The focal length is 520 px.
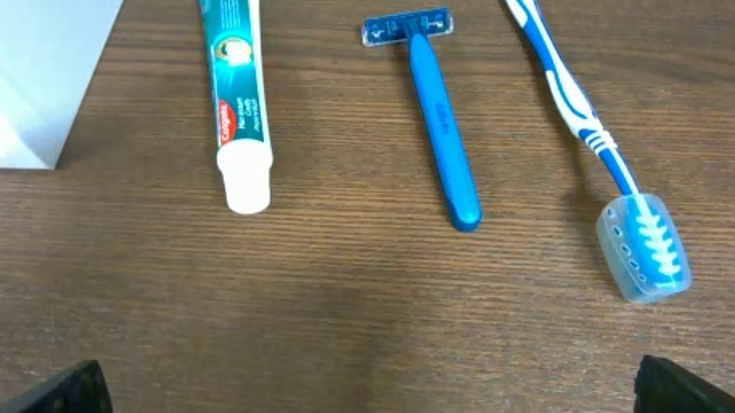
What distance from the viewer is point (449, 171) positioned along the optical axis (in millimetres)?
206

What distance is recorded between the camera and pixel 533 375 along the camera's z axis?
0.587 feet

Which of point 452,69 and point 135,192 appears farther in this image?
point 452,69

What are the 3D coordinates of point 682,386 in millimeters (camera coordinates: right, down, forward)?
(49, 28, 82)

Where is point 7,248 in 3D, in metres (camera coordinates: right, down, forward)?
(-0.146, 0.017, 0.208)

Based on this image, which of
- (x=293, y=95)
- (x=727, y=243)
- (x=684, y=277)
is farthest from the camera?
(x=293, y=95)

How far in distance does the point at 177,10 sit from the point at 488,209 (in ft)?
0.63

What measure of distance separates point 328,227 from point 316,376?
0.06m

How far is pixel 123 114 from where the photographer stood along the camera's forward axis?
0.785ft

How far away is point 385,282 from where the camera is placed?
196 mm

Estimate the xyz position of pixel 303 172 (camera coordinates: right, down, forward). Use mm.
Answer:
(-27, -14, 220)

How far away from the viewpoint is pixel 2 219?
214 millimetres

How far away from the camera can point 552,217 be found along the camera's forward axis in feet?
0.68

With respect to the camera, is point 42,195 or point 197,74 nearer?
point 42,195

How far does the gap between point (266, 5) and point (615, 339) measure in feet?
0.74

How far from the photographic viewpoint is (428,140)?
0.23 meters

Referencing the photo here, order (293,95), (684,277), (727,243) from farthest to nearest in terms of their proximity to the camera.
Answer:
(293,95) → (727,243) → (684,277)

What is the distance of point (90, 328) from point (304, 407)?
0.281ft

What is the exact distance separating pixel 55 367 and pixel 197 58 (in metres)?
0.15

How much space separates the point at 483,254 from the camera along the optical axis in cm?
20.1

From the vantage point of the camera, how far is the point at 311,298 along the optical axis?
0.19 metres

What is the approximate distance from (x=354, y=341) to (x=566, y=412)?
0.07m

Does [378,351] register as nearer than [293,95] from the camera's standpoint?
Yes
